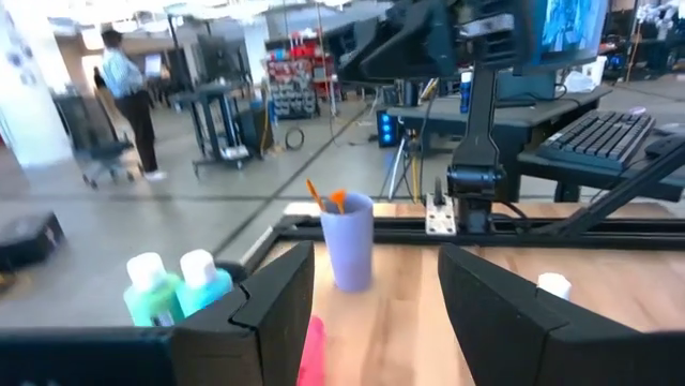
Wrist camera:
- lavender cup visible: true
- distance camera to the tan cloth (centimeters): can't see any tan cloth
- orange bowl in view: false
